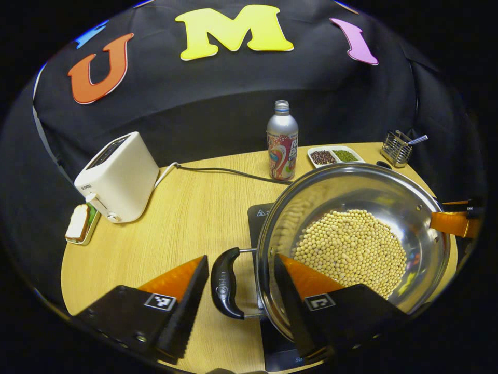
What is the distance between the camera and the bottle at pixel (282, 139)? 0.272 meters
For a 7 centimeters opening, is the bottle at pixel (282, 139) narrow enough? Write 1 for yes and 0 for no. 1
